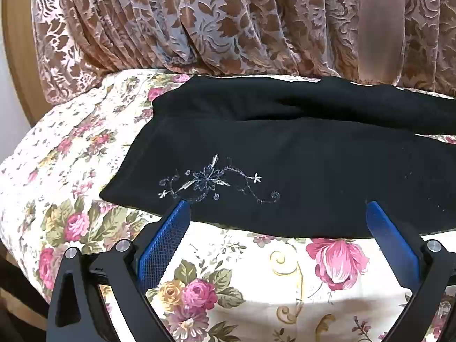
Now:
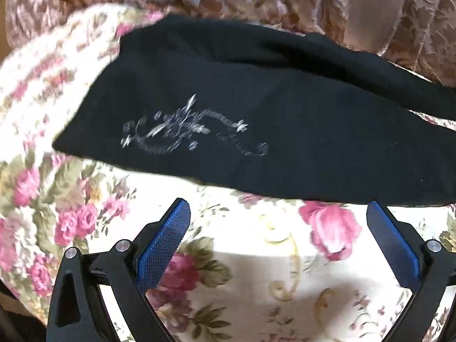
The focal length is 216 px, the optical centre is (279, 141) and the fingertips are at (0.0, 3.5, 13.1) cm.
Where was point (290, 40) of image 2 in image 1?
[302, 91]
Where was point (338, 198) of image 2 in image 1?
[349, 234]
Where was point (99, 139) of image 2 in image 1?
[140, 192]
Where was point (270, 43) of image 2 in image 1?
[283, 98]
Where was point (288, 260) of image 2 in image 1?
[295, 288]
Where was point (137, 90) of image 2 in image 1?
[170, 151]
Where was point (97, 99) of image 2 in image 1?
[136, 159]
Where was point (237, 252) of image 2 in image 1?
[250, 282]
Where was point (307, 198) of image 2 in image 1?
[318, 235]
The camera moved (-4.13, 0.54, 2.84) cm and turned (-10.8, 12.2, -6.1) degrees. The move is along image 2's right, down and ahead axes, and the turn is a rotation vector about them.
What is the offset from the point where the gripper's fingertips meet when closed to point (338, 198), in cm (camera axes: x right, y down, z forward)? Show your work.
Match in image 1: (349, 234)
Lens distortion: noticeable, but triangulation still works here
With the camera's turn undone = (349, 234) rotated by (10.8, -12.2, 6.1) degrees = (291, 190)
Shift in x = 291 - 338 = -47 px
Pixels from centre = 291 - 279 = 12 px
Depth = (focal length · move right - pixels from centre · move ahead) / shift = (216 · (-4.13) - 12 · 2.84) / (-47) = (-892.08 - 34.08) / (-47) = -926.16 / (-47) = 19.7 cm
Right of the camera ≈ 5.7 cm
Down from the camera ≈ 5.5 cm
From the fingertips = (right, down, depth) - fingertips = (5.7, 5.5, 19.7) - (0.0, 3.5, 13.1) = (5.7, 2.0, 6.6) cm
Would closing now pinch that exact spot? no
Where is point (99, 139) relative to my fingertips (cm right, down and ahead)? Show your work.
Match in image 1: (140, 192)
Lens distortion: too large to triangulate
Depth ≈ 16.6 cm
Right of the camera ≈ -18.6 cm
Down from the camera ≈ -0.2 cm
From the fingertips = (right, down, depth) - fingertips = (-18.6, -0.2, 16.6) - (0.0, 3.5, 13.1) = (-18.6, -3.7, 3.5) cm
Would closing now pinch that exact spot? no
